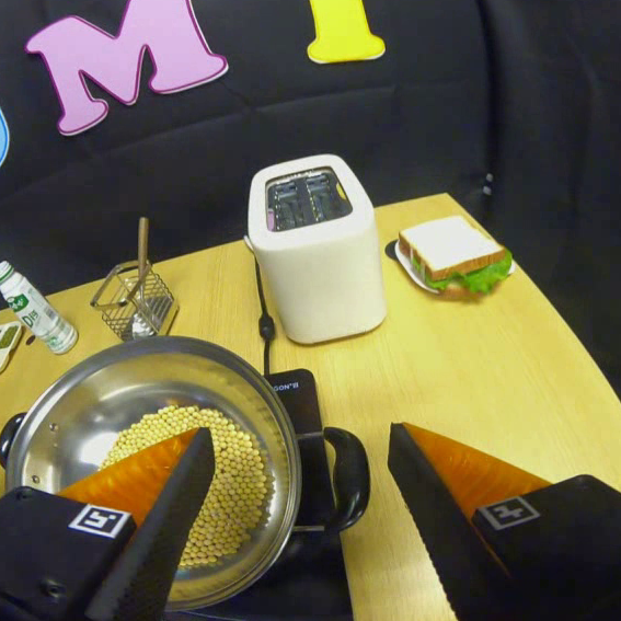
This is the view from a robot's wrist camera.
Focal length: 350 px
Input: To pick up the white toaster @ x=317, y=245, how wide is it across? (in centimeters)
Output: 11.8
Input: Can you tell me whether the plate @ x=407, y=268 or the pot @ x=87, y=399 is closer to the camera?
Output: pot
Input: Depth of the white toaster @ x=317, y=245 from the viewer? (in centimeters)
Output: 31.6
